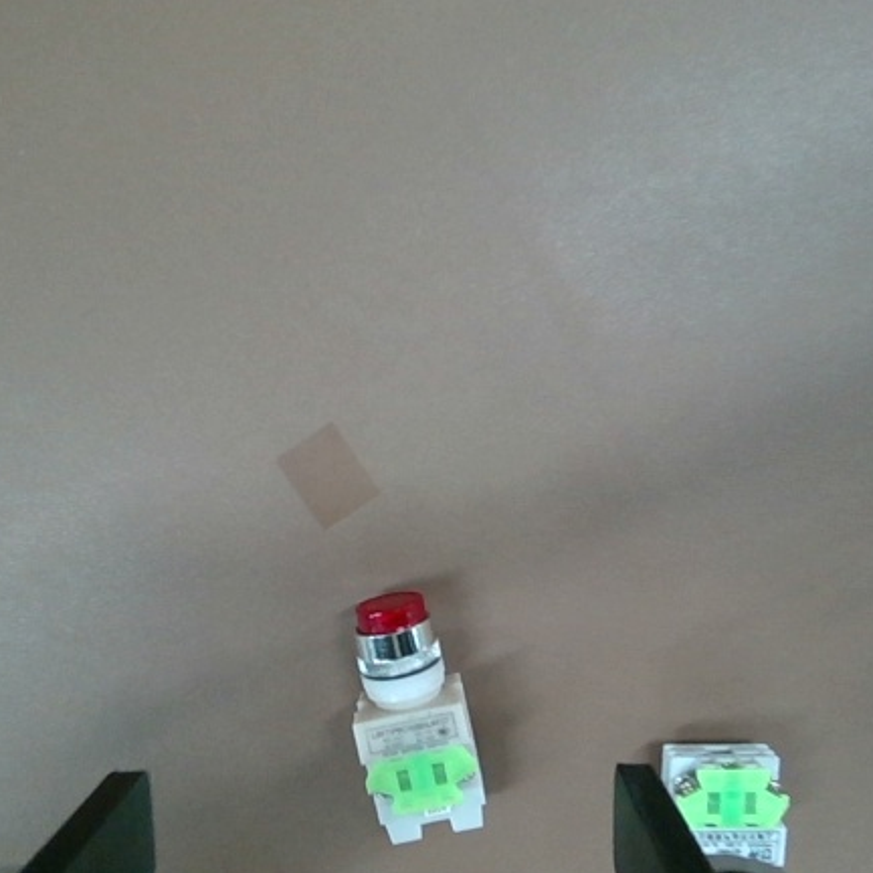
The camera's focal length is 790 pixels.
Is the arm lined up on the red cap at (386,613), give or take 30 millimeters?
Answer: yes
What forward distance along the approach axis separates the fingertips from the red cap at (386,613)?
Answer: approximately 92 millimeters
